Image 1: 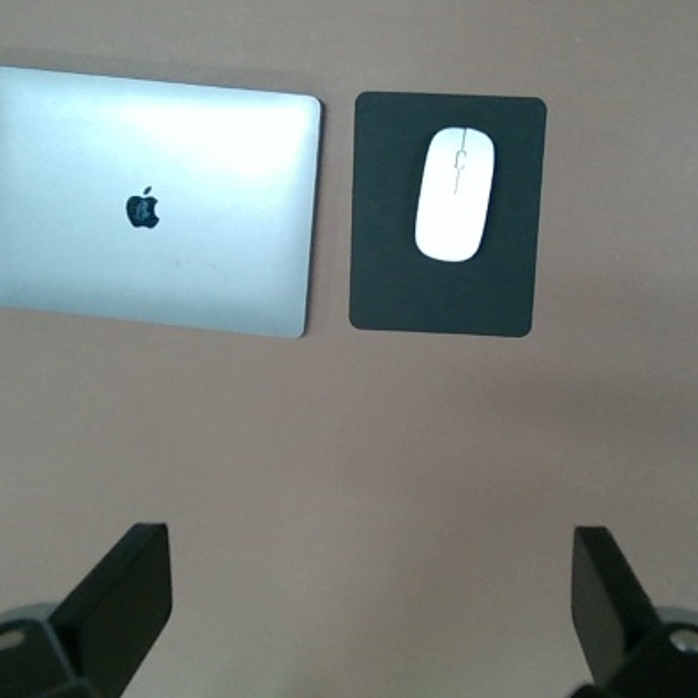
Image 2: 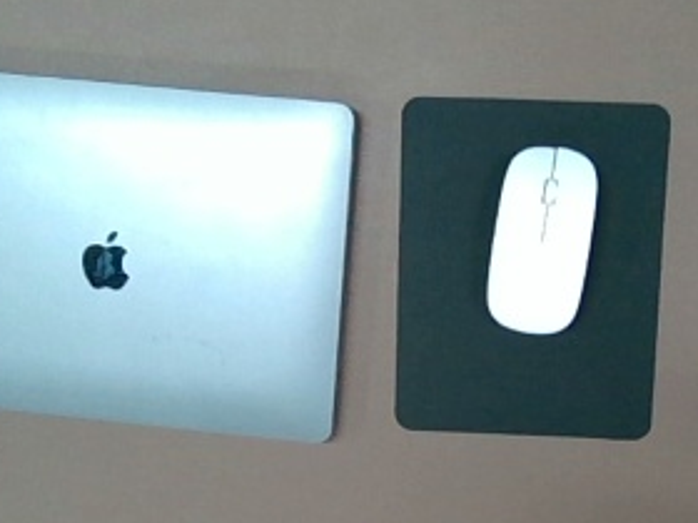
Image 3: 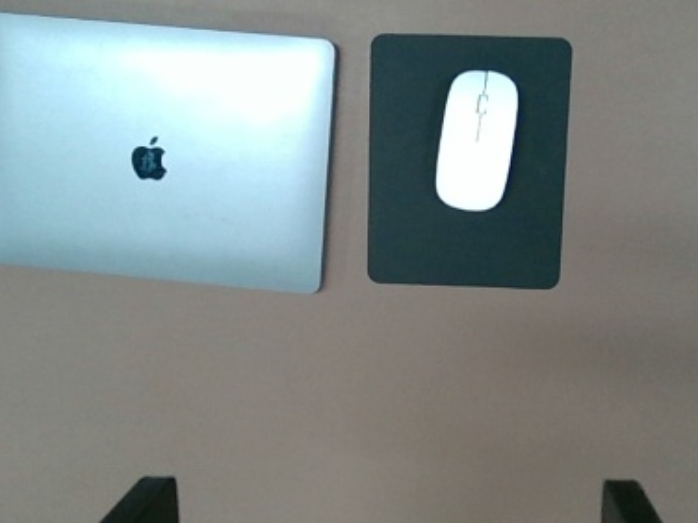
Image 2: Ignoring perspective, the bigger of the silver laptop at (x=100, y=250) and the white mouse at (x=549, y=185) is the silver laptop.
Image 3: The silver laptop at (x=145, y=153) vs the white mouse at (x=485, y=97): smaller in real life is the white mouse.
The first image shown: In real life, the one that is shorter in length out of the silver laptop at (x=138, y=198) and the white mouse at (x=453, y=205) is the white mouse.
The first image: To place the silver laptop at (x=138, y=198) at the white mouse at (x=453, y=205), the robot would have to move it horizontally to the right in the image.
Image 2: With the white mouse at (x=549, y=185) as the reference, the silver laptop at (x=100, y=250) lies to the left in the picture.
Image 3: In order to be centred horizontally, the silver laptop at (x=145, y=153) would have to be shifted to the right.
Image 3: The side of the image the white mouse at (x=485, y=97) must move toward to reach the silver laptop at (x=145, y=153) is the left.
